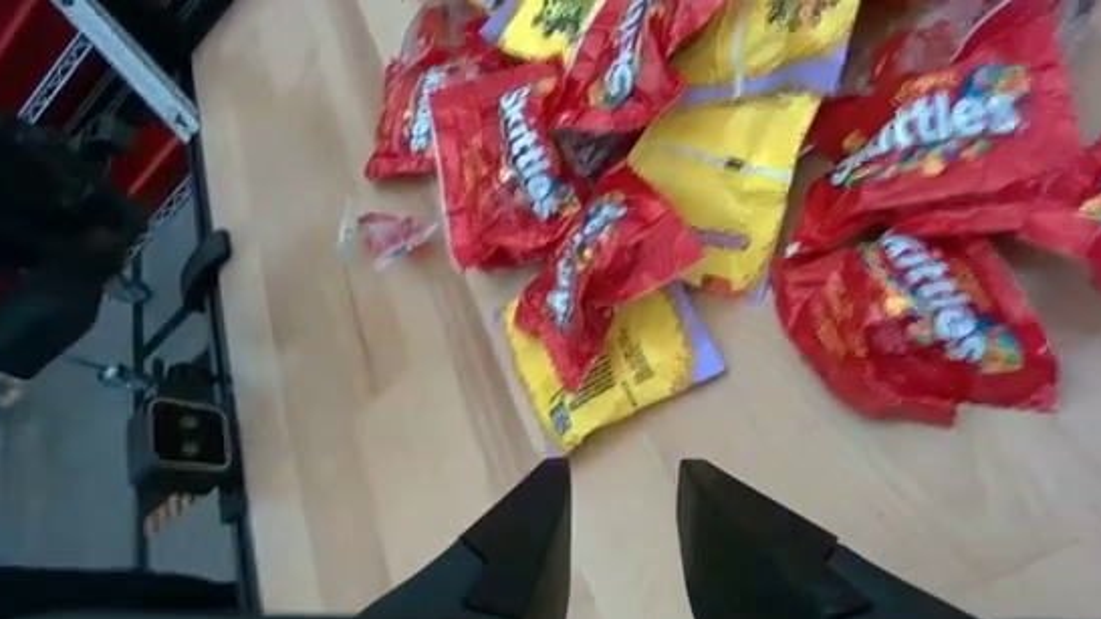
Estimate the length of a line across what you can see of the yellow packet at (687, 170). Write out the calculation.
Physical span: about 6.1 cm
Edge pixels: (632, 154), (785, 200)
Apparent span = sqrt((785 - 632)^2 + (200 - 154)^2) = 160 px
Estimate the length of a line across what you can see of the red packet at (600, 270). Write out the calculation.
Physical span: about 7.2 cm
Edge pixels: (538, 337), (666, 201)
Apparent span = sqrt((666 - 538)^2 + (337 - 201)^2) = 187 px
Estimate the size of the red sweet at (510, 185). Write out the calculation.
Physical span: about 8.1 cm
Edge pixels: (492, 75), (523, 262)
Apparent span = sqrt((523 - 492)^2 + (262 - 75)^2) = 190 px
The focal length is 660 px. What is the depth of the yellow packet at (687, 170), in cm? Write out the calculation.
Distance = focal length * physical span / apparent span = 660 * 6.1 / 160 = 25.2 cm
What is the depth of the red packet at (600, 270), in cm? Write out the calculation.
Distance = focal length * physical span / apparent span = 660 * 7.2 / 187 = 25.4 cm
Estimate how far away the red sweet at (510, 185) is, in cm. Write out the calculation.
Distance = focal length * physical span / apparent span = 660 * 8.1 / 190 = 28.1 cm
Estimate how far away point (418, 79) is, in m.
0.367
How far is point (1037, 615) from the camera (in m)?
0.171
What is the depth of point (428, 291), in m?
0.332
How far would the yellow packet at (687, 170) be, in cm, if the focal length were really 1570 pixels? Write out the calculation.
Distance = focal length * physical span / apparent span = 1570 * 6.1 / 160 = 59.9 cm
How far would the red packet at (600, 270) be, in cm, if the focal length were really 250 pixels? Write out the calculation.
Distance = focal length * physical span / apparent span = 250 * 7.2 / 187 = 9.6 cm
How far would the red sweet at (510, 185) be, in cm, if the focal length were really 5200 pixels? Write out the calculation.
Distance = focal length * physical span / apparent span = 5200 * 8.1 / 190 = 221.7 cm
